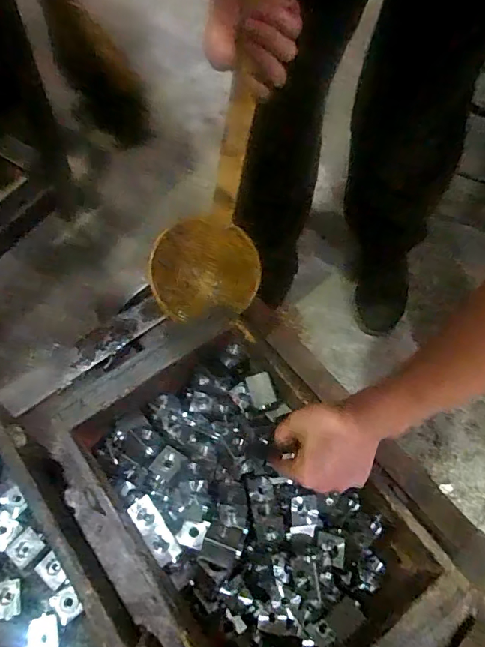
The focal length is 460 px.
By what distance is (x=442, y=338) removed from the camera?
1.145 feet

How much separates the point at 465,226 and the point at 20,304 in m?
0.930

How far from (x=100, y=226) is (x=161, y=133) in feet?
1.082

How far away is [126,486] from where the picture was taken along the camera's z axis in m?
0.503

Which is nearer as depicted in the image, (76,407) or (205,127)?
(76,407)

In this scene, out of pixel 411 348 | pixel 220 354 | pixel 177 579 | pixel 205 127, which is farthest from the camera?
pixel 205 127

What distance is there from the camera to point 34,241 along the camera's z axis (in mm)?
862

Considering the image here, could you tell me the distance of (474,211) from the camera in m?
1.039

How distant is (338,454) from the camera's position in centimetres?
40.6

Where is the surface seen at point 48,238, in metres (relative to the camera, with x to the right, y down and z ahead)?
(-0.383, -0.167, 0.884)

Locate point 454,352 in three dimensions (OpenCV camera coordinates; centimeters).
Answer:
(14.8, 2.1, 32.9)

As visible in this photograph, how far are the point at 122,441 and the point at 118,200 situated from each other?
2.153 ft

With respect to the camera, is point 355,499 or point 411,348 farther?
point 411,348

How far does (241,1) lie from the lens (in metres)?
0.416

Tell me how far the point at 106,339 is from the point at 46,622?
363 millimetres

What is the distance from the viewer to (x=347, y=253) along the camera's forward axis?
94.9 centimetres

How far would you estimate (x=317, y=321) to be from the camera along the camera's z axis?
2.918 feet

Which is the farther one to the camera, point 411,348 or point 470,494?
point 411,348

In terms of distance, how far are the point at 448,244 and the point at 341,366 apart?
1.303 feet

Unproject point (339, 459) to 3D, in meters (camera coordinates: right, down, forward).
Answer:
(0.085, 0.121, 0.407)

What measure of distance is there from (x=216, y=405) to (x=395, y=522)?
23.4 cm

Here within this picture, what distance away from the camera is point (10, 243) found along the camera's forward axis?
831mm

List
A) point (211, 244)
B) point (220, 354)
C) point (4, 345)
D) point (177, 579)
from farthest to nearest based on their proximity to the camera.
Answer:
point (4, 345) > point (211, 244) > point (220, 354) > point (177, 579)
